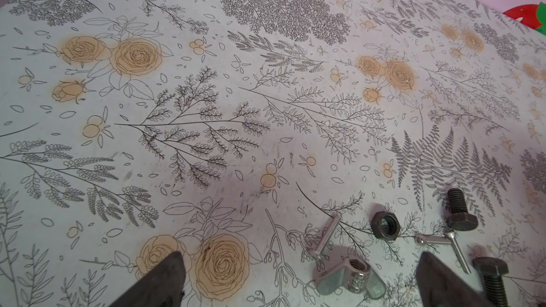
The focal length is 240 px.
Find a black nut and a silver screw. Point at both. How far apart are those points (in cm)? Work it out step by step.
Black nut: at (386, 226), depth ≈ 20.6 cm
Silver screw: at (449, 232), depth ≈ 21.7 cm
Difference across the image ≈ 6.3 cm
Depth difference = 21.7 - 20.6 = 1.1 cm
Total distance = √(difference across the image² + depth difference²) = √(6.3² + 1.1²) = 6.4 cm
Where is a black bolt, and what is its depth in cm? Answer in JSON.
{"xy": [491, 267], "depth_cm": 20.1}
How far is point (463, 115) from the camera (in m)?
0.289
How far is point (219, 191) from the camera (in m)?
0.187
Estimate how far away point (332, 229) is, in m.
0.192
